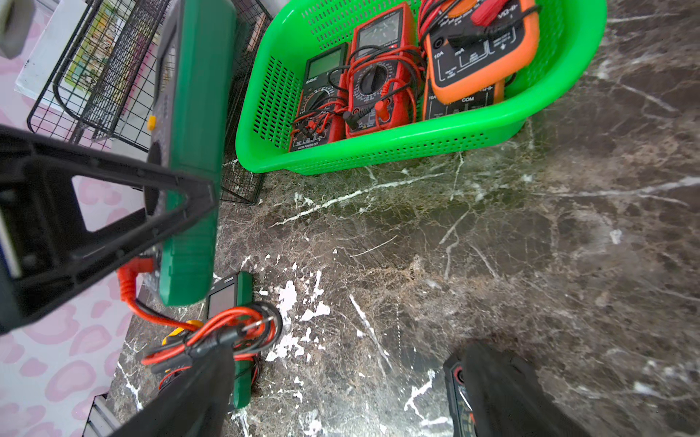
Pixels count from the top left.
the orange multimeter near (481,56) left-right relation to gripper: right
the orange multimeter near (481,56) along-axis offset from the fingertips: 15.6 cm
